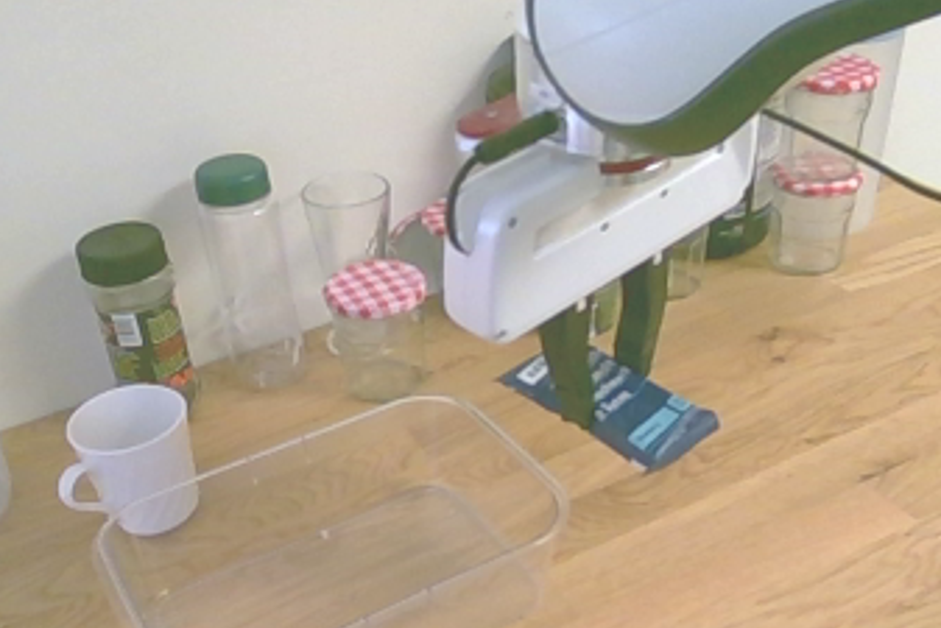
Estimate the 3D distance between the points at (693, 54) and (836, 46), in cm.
4.1
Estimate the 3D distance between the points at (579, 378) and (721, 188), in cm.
12.6
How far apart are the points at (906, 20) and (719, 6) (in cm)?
5.3
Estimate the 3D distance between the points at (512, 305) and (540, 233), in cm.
3.6
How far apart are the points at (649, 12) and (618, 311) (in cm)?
28.8
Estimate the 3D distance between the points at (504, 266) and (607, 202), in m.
0.072
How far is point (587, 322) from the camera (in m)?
0.569
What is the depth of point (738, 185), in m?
0.593
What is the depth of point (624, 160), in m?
0.493
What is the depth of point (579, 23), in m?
0.350
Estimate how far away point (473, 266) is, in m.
0.497
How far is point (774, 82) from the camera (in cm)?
33.6
